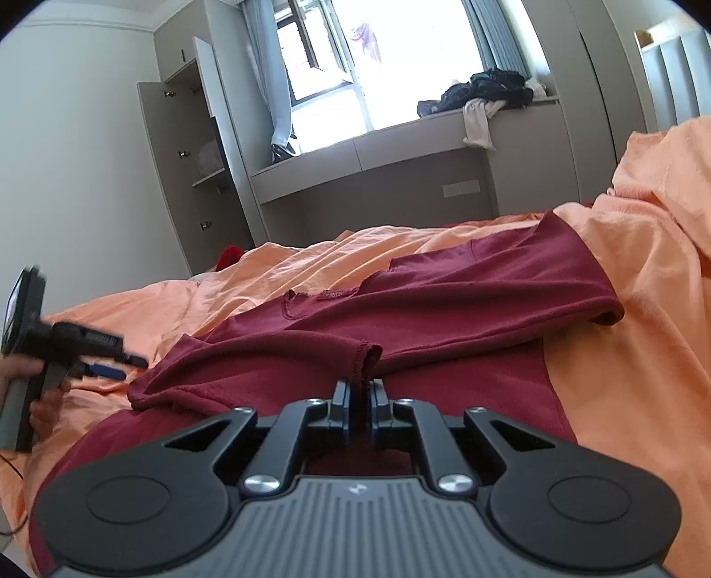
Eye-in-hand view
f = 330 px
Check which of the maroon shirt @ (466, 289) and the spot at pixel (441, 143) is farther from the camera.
the spot at pixel (441, 143)
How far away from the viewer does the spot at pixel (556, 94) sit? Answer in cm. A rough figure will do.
122 centimeters
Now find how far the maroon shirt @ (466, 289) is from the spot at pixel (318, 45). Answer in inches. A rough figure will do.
90 inches
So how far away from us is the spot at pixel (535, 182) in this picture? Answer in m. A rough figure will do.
1.46 meters
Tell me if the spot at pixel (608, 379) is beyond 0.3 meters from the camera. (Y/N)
N
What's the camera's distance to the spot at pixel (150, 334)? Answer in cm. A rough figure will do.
62 centimeters
